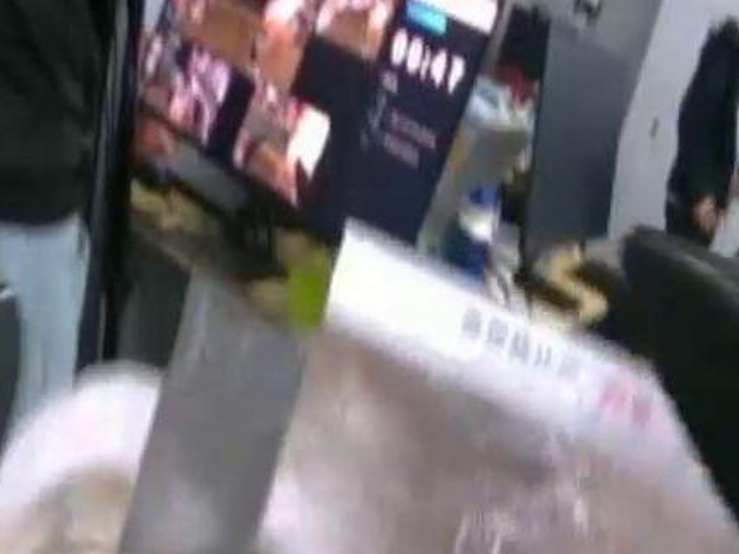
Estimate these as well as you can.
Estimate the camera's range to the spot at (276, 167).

4 ft

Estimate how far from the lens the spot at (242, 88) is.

4 ft

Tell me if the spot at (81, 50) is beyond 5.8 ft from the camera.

no

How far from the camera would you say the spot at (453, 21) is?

4 ft

